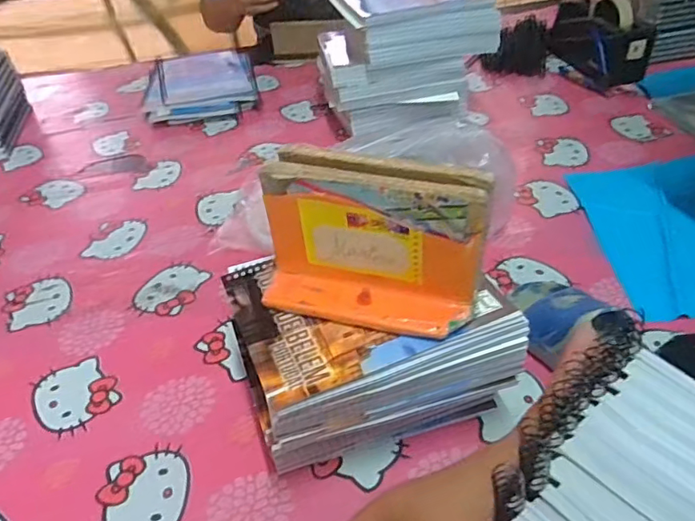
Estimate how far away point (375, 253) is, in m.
0.362
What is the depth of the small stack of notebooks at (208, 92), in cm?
101.0
